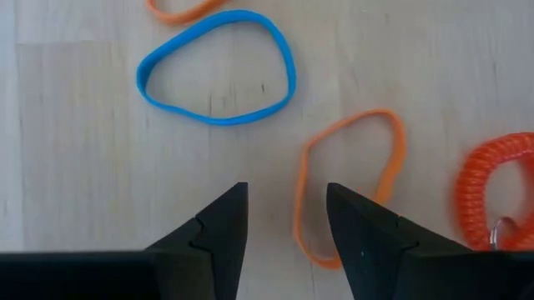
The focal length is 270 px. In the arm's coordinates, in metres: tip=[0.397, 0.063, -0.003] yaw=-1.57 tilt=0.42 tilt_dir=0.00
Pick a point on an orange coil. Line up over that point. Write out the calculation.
Orange coil: pixel (501, 192)
Where the gripper would land: (289, 192)
Offset right in the image ≈ 0.095 m
Offset up in the image ≈ 0.000 m
Image right, in the arm's axes = (cos(yaw), sin(yaw)) = (cos(-1.57), sin(-1.57)) = (0.001, -1.000)
Image up, in the arm's axes = (-sin(yaw), cos(yaw)) = (1.000, 0.001)
Move = offset right × image right + offset up × image up = 0.095 × (0.001, -1.000) + 0.000 × (1.000, 0.001) = (0.000, -0.095) m
New position = tip + move = (0.397, 0.063) + (0.000, -0.095) = (0.397, -0.032) m
Length of the move = √(0.000² + (-0.095)²) = 0.095 m
Lined up before the move (within 0.02 m)? 0.095 ≥ 0.02, so no
